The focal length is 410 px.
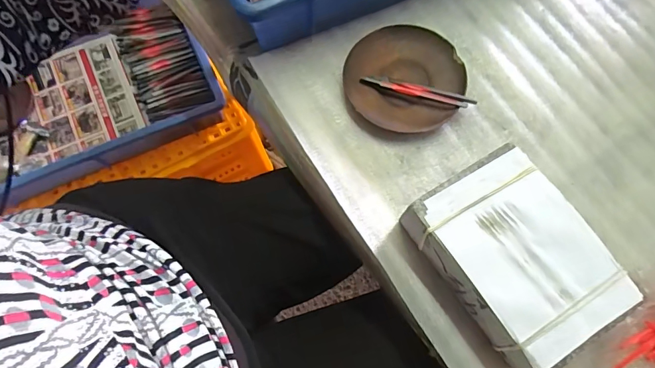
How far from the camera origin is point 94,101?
29.47 inches

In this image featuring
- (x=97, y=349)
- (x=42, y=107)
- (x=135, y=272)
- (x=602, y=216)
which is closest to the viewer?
(x=97, y=349)

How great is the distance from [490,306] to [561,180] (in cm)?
16.1

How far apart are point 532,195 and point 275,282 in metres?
0.261

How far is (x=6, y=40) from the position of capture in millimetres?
318

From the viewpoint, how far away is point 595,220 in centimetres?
35.7

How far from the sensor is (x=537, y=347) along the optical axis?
0.882 ft

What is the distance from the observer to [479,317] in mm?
309

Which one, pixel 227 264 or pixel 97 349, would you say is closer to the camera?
pixel 97 349

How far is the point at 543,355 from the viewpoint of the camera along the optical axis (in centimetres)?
26.7

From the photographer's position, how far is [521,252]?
0.951 ft

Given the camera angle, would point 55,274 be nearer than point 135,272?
Yes

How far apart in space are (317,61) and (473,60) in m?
0.158

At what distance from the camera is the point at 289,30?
1.310 ft

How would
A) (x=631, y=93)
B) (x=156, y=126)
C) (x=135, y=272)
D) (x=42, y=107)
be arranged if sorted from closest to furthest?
(x=135, y=272)
(x=631, y=93)
(x=156, y=126)
(x=42, y=107)

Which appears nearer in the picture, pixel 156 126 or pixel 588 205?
pixel 588 205

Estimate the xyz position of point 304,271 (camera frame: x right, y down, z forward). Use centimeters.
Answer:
(-2.3, 9.3, 43.1)

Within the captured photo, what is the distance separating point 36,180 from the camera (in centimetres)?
62.2

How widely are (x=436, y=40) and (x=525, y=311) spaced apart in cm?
26.4

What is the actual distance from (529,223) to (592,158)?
13.5 centimetres

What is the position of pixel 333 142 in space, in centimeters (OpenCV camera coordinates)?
(0.6, -3.8, 38.2)

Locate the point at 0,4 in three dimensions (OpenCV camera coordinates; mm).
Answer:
(-229, -126, 297)

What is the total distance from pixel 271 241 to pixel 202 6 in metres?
0.261
